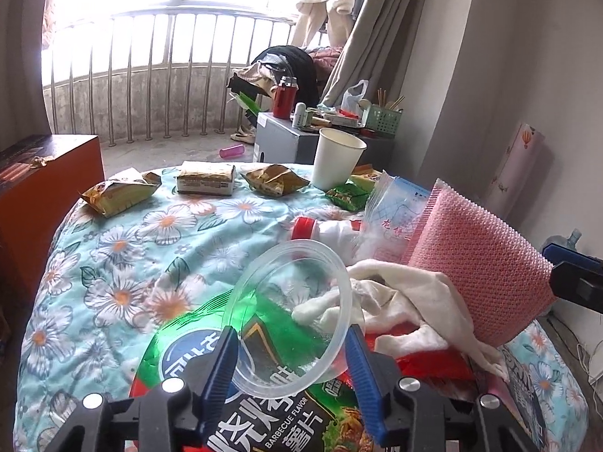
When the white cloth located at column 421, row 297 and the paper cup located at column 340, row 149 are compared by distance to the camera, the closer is the white cloth.
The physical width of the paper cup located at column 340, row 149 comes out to 6.1 cm.
